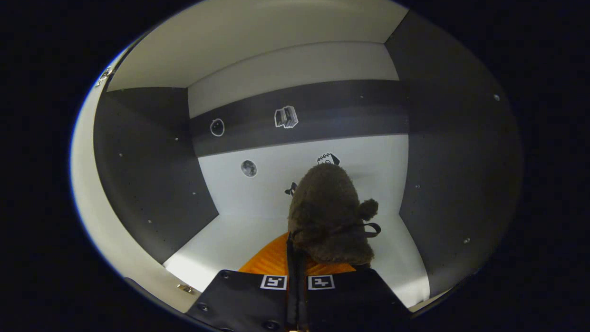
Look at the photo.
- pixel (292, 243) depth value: 10.9cm
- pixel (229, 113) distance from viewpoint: 29.1cm
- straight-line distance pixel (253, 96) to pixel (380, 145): 26.7cm
